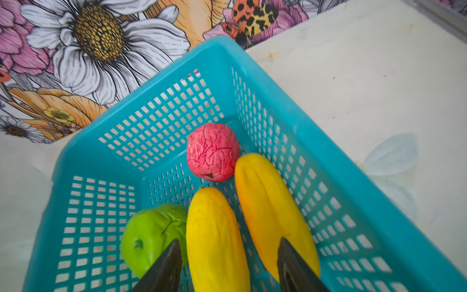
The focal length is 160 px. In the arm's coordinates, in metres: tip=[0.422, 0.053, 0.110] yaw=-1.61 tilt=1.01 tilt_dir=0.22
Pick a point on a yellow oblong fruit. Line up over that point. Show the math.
Yellow oblong fruit: at (219, 272)
Where the gripper would land: (254, 246)
Error right in the image ≈ -0.026 m
Error up in the image ≈ -0.018 m
Image right, in the arm's axes = (cos(yaw), sin(yaw)) = (cos(-1.61), sin(-1.61)) = (-0.039, -0.999)
Image up, in the arm's axes = (-sin(yaw), cos(yaw)) = (0.999, -0.039)
Move = error right × image right + error up × image up = -0.026 × (-0.039, -0.999) + (-0.018) × (0.999, -0.039) = (-0.017, 0.027) m
Target = tip + move = (0.422, 0.053) + (-0.017, 0.027) = (0.405, 0.080) m
Distance to move = √((-0.017)² + 0.027²) = 0.032 m
Lined up before the move (within 0.02 m)? 0.032 ≥ 0.02, so no
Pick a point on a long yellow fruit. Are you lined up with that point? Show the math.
Long yellow fruit: at (274, 220)
Where the gripper would land: (254, 246)
Error right in the image ≈ 0.021 m
Error up in the image ≈ 0.018 m
Image right, in the arm's axes = (cos(yaw), sin(yaw)) = (cos(-1.61), sin(-1.61)) = (-0.039, -0.999)
Image up, in the arm's axes = (-sin(yaw), cos(yaw)) = (0.999, -0.039)
Move = error right × image right + error up × image up = 0.021 × (-0.039, -0.999) + 0.018 × (0.999, -0.039) = (0.017, -0.022) m
Target = tip + move = (0.422, 0.053) + (0.017, -0.022) = (0.439, 0.031) m
Distance to move = √(0.017² + (-0.022)²) = 0.028 m
Lined up (within 0.02 m)? 0.028 ≥ 0.02, so no
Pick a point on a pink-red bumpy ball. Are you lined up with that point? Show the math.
Pink-red bumpy ball: at (213, 146)
Where the gripper would land: (254, 246)
Error right in the image ≈ -0.038 m
Error up in the image ≈ 0.093 m
Image right, in the arm's axes = (cos(yaw), sin(yaw)) = (cos(-1.61), sin(-1.61)) = (-0.039, -0.999)
Image up, in the arm's axes = (-sin(yaw), cos(yaw)) = (0.999, -0.039)
Move = error right × image right + error up × image up = -0.038 × (-0.039, -0.999) + 0.093 × (0.999, -0.039) = (0.094, 0.034) m
Target = tip + move = (0.422, 0.053) + (0.094, 0.034) = (0.516, 0.087) m
Distance to move = √(0.094² + 0.034²) = 0.100 m
Lined up (within 0.02 m)? 0.100 ≥ 0.02, so no
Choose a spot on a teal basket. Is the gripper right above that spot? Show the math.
Teal basket: at (122, 171)
Where the gripper would land: (254, 246)
Error right in the image ≈ -0.212 m
Error up in the image ≈ 0.096 m
Image right, in the arm's axes = (cos(yaw), sin(yaw)) = (cos(-1.61), sin(-1.61)) = (-0.039, -0.999)
Image up, in the arm's axes = (-sin(yaw), cos(yaw)) = (0.999, -0.039)
Move = error right × image right + error up × image up = -0.212 × (-0.039, -0.999) + 0.096 × (0.999, -0.039) = (0.104, 0.208) m
Target = tip + move = (0.422, 0.053) + (0.104, 0.208) = (0.526, 0.261) m
Distance to move = √(0.104² + 0.208²) = 0.233 m
Lined up (within 0.02 m)? 0.233 ≥ 0.02, so no
